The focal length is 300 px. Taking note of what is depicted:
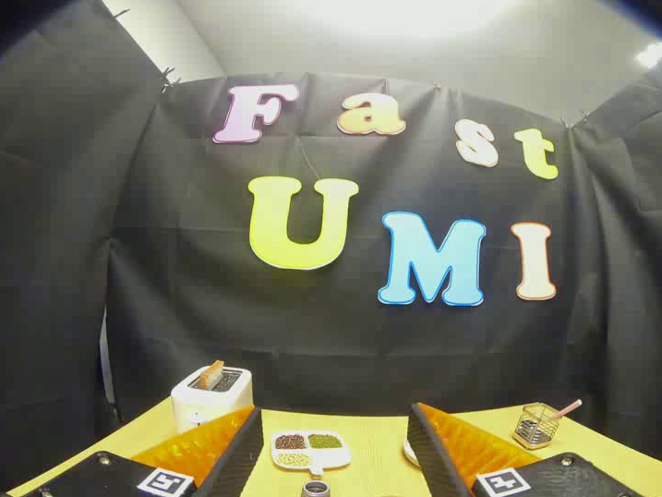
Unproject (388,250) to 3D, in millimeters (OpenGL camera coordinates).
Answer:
(159, -5, -837)

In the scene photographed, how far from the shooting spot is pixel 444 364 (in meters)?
0.766

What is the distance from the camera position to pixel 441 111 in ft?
3.205

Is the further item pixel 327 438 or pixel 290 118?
pixel 290 118

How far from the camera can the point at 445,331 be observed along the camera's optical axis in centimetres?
78.9

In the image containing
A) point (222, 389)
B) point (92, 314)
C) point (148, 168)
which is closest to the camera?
point (222, 389)

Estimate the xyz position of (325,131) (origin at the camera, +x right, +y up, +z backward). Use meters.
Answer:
(-0.020, 0.444, -0.932)

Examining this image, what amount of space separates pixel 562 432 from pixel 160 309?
1166 millimetres

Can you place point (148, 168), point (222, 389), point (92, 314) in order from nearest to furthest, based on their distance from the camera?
point (222, 389) < point (92, 314) < point (148, 168)

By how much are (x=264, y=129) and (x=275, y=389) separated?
3.029 ft

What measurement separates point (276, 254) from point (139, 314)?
484mm

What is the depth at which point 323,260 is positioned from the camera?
826 millimetres

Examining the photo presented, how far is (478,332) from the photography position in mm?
789

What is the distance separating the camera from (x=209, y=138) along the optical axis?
2.990ft

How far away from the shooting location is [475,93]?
1.019m

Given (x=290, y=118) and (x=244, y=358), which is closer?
(x=244, y=358)

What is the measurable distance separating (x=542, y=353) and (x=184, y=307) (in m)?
1.155

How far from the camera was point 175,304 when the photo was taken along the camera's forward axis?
79.0cm

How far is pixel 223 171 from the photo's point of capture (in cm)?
88.5

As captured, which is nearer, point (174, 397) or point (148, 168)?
point (174, 397)

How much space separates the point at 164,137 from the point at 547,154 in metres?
1.469

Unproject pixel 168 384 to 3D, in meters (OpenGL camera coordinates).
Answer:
(-0.504, -0.452, -0.736)

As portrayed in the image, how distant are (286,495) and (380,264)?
678 mm
